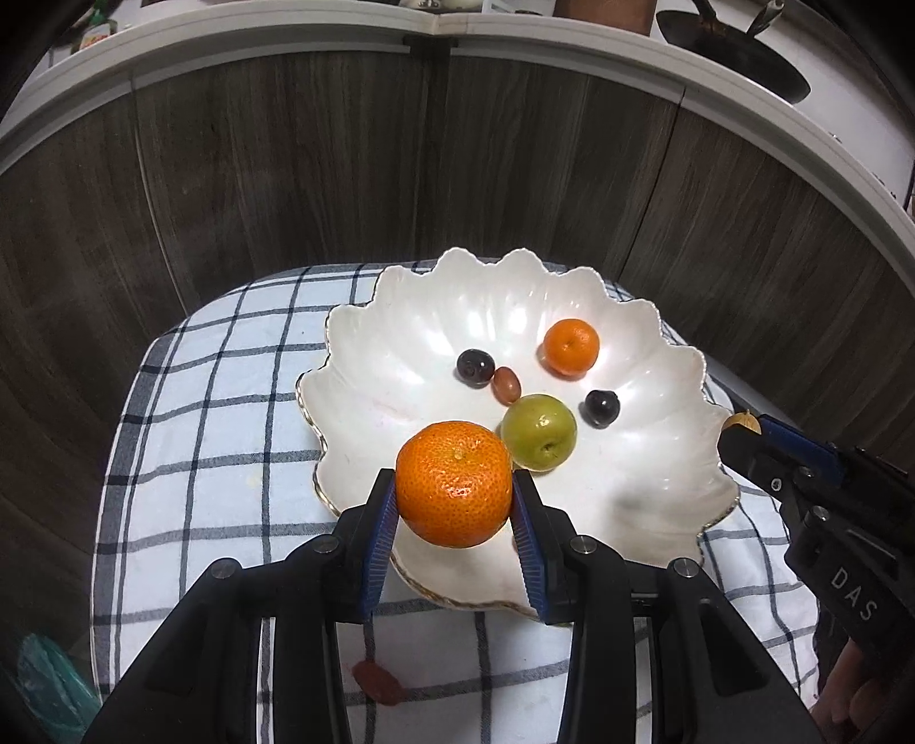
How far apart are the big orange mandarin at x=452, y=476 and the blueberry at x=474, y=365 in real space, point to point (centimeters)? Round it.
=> about 16 centimeters
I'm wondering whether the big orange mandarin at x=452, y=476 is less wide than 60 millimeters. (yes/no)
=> yes
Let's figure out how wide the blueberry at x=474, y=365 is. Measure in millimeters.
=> about 29 millimeters
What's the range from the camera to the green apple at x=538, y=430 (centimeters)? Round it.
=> about 20 centimeters
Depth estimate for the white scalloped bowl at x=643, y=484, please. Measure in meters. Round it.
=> about 0.22 meters
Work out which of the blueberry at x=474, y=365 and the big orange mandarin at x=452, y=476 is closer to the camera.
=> the big orange mandarin
